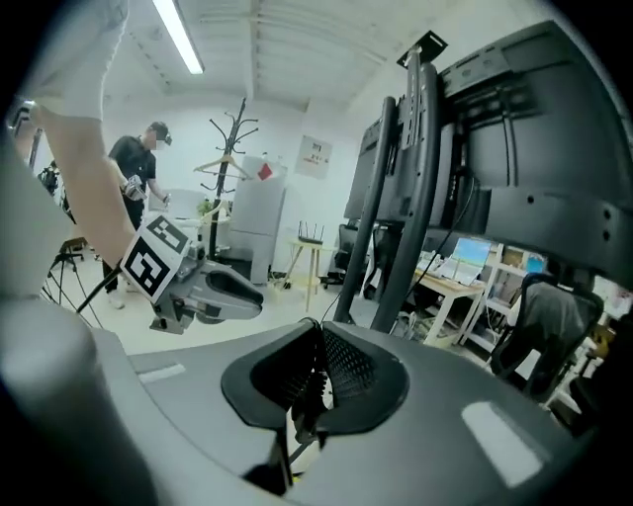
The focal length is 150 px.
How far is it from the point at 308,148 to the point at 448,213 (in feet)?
7.212

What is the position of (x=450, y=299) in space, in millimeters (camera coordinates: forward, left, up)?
(784, -890, -334)

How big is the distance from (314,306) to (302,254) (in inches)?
33.42

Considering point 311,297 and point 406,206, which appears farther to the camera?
point 311,297

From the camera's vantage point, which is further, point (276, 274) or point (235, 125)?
point (276, 274)

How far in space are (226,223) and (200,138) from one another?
1559 millimetres

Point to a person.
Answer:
(137, 167)

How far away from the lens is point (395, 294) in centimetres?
30.5

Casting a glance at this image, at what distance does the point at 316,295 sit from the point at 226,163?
180.9 cm

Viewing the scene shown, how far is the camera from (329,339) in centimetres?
9.2

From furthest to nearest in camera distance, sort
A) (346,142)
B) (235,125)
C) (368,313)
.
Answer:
(346,142), (235,125), (368,313)

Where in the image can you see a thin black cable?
(333, 303)

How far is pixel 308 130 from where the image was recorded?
6.099ft

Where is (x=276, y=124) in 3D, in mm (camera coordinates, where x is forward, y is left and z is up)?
(1765, 624, 1872)

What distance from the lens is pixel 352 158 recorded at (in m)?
2.130

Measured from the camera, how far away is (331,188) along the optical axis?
2.153 meters

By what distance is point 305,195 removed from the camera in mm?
2072

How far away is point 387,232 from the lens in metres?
1.238

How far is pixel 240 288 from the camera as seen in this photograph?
0.748 feet
